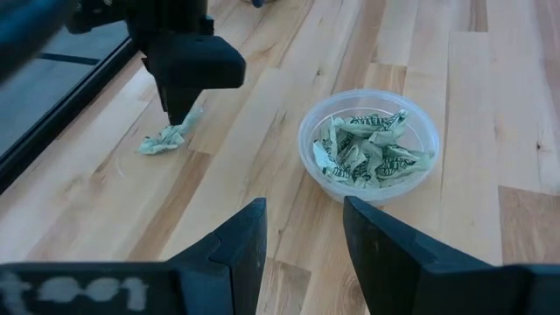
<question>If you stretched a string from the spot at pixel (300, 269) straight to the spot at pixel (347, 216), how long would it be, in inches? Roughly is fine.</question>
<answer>6 inches</answer>
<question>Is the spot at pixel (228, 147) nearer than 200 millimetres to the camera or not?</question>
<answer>no</answer>
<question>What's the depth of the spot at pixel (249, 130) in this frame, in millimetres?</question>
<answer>317 millimetres</answer>
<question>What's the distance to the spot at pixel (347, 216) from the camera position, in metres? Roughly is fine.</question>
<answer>0.10 metres</answer>
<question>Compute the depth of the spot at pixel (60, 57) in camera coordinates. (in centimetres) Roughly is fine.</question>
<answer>222 centimetres</answer>
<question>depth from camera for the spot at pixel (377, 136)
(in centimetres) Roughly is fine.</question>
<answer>22 centimetres</answer>
